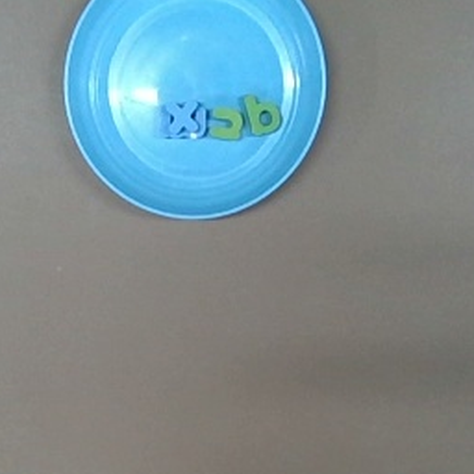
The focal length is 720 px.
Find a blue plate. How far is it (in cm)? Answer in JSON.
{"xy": [195, 60], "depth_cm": 55.9}
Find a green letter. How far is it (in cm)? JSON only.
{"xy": [256, 110], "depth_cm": 56.2}
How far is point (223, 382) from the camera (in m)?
0.625
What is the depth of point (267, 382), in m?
0.623
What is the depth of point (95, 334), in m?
0.619
